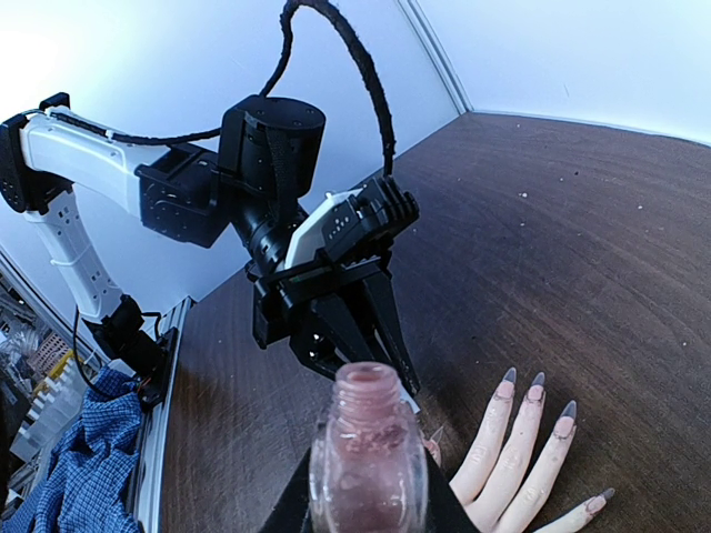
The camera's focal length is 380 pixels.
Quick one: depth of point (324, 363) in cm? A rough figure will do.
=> approximately 25 centimeters
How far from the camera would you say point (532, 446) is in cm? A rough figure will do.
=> approximately 18 centimeters
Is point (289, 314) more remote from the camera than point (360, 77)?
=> no
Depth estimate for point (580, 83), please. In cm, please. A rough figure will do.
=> approximately 44 centimeters
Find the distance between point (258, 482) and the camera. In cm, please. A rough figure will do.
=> approximately 28 centimeters
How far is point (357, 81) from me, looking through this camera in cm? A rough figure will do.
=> approximately 69 centimeters
